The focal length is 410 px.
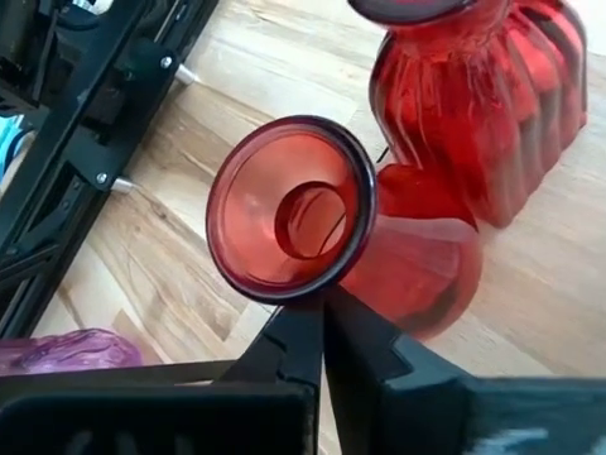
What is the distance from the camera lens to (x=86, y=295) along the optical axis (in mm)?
344

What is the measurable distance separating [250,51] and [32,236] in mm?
238

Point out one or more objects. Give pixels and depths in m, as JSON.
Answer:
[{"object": "red funnel-mouthed vase", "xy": [294, 207], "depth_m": 0.107}, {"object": "rounder fluted red vase", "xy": [489, 87], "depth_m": 0.103}]

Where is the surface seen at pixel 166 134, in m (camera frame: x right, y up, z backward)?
(-0.115, 0.078, -0.337)

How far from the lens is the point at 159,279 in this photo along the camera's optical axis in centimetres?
30.7

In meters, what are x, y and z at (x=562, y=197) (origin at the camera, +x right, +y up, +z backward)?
(0.097, 0.011, -0.158)

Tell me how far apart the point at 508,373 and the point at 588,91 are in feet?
0.36

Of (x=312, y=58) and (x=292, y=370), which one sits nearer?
(x=292, y=370)

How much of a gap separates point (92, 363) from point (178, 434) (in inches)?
10.50

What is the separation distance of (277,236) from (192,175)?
228 mm

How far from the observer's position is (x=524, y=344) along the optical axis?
153mm

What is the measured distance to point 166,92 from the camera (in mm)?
325

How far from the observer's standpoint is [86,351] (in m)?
0.26

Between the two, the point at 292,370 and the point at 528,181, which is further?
the point at 528,181

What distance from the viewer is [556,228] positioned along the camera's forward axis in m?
0.16

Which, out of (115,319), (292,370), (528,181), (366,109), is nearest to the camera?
(292,370)

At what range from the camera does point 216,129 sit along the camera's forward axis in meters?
0.31

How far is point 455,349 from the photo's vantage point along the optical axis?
164mm
